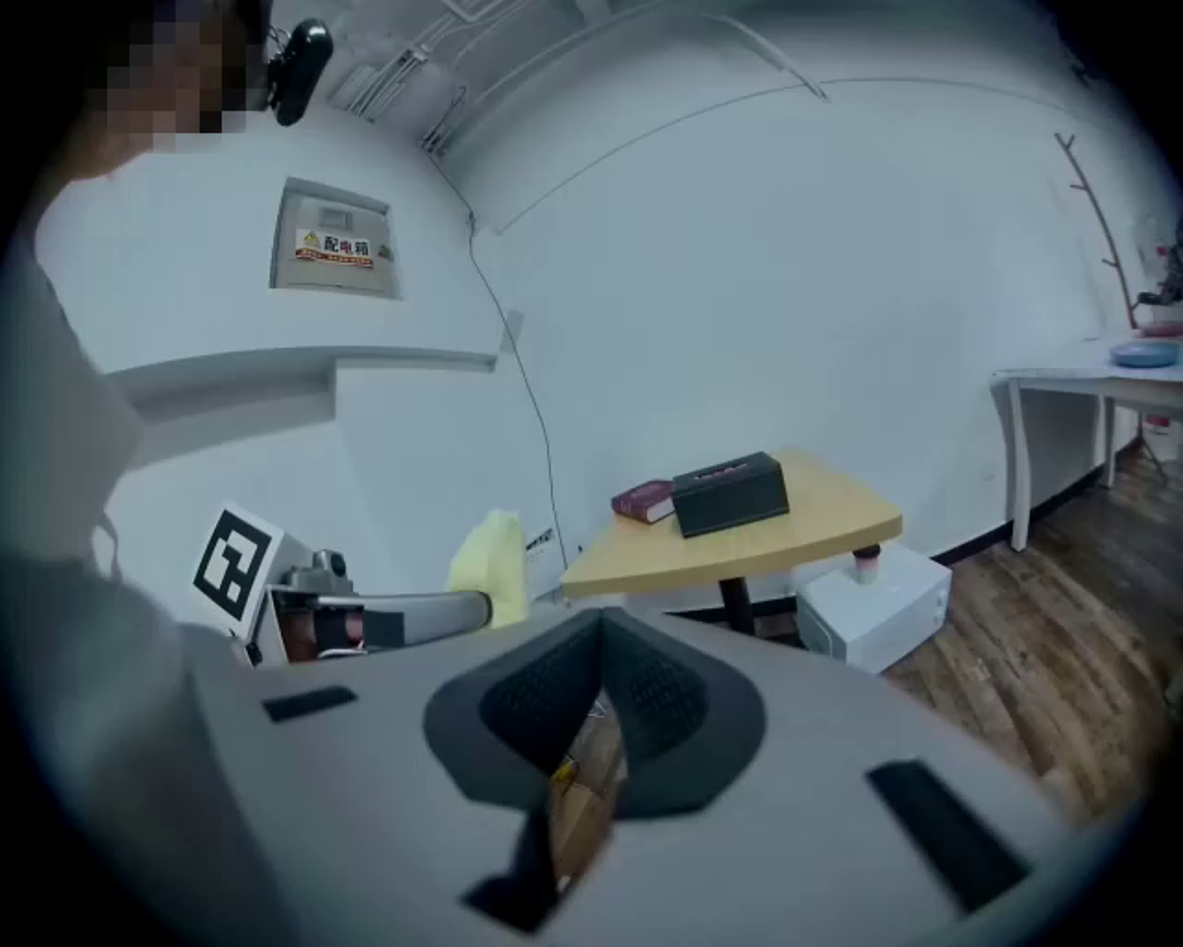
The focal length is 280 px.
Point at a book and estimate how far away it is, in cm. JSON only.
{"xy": [646, 502], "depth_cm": 67.5}
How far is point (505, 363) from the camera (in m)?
1.195
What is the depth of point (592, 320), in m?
1.036
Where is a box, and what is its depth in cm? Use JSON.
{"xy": [731, 494], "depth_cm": 45.4}
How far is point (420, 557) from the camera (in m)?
0.727
